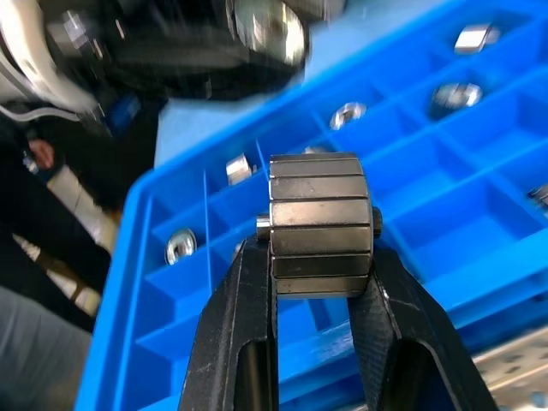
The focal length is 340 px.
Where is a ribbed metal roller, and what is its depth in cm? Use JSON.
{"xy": [318, 226], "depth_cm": 7.7}
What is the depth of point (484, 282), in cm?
11.7
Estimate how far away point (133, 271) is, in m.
0.22
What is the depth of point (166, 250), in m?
0.25
